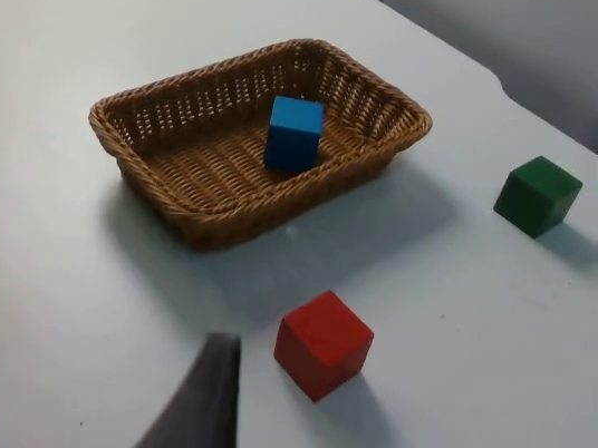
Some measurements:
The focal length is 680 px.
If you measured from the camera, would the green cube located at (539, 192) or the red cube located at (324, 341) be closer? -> The red cube.
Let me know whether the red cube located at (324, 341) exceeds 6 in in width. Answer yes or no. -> No.
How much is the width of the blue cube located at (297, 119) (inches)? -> 1.9 in.
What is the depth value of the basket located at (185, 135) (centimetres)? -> 69.7 cm.
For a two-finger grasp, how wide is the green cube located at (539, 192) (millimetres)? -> 69 mm.
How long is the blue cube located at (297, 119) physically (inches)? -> 2.7 in.
